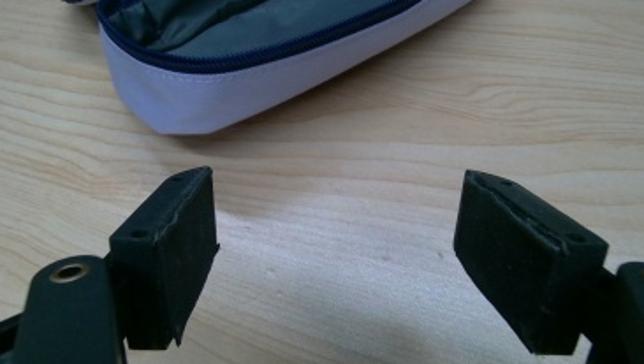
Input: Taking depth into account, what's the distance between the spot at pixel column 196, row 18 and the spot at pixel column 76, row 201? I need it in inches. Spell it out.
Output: Five inches
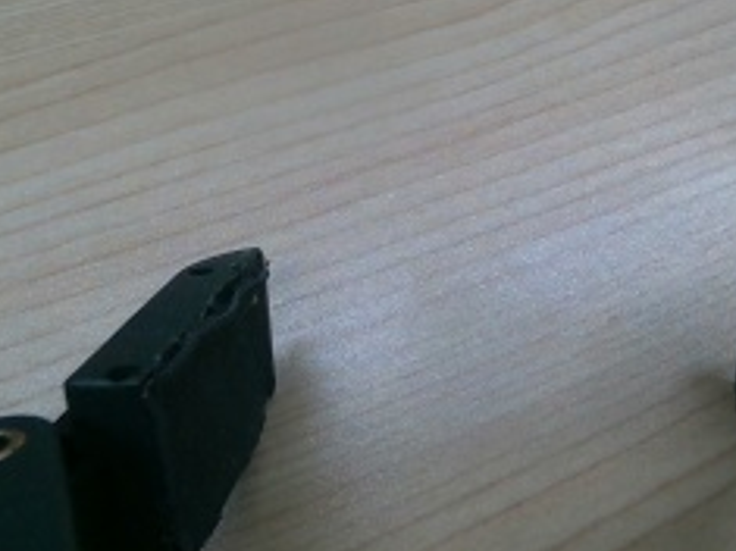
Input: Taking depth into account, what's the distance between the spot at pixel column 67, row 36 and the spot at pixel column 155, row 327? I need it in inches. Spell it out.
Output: Four inches
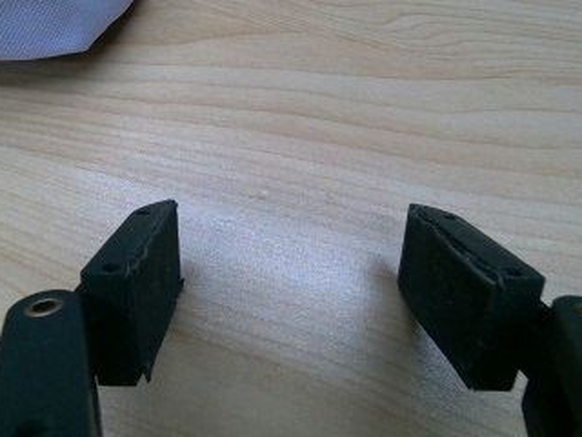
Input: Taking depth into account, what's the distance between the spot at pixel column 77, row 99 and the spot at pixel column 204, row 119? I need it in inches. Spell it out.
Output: Two inches
